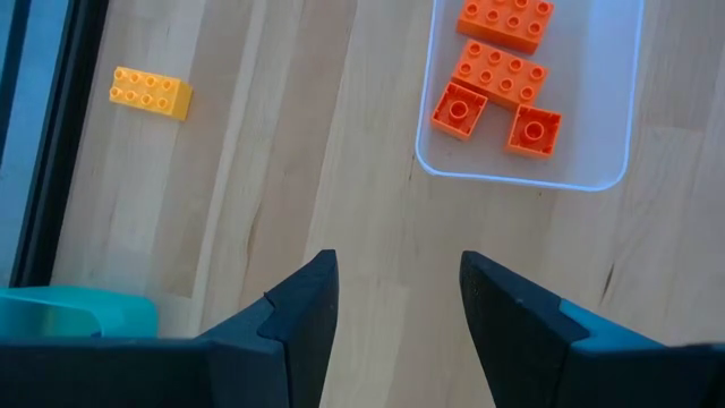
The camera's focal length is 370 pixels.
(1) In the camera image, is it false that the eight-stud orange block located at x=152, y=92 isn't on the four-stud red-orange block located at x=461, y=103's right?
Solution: No
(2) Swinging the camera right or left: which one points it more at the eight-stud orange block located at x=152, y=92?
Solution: Left
